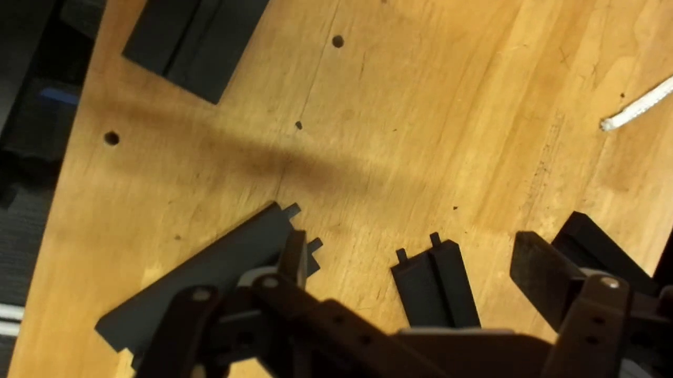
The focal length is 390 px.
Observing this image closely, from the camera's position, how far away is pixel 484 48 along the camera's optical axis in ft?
1.095

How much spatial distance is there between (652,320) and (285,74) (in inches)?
9.95

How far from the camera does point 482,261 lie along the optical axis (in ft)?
1.234

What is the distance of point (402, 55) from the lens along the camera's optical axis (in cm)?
31.3

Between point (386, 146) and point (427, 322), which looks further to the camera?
point (427, 322)

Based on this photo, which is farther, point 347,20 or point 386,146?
point 386,146

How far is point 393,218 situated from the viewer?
33.8 centimetres

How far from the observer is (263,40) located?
0.279 meters

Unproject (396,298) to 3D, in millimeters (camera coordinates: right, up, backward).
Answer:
(53, -99, -353)

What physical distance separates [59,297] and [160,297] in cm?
6.6

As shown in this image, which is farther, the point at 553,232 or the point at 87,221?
the point at 553,232

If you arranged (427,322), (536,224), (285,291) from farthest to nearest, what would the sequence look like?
(536,224) > (427,322) > (285,291)

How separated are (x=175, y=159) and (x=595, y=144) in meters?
0.396

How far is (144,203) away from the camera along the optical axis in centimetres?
27.6

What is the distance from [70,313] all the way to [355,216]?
0.729 ft

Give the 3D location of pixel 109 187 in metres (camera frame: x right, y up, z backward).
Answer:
(-0.159, 0.003, -0.267)

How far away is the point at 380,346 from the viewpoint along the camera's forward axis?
0.082 meters

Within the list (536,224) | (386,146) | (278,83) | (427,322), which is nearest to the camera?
(278,83)

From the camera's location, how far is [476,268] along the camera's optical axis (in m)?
0.375

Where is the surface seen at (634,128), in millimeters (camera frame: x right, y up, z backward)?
(311, 66, -405)

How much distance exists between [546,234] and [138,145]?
15.07 inches

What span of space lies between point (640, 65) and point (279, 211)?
0.390m

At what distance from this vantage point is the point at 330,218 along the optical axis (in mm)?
320
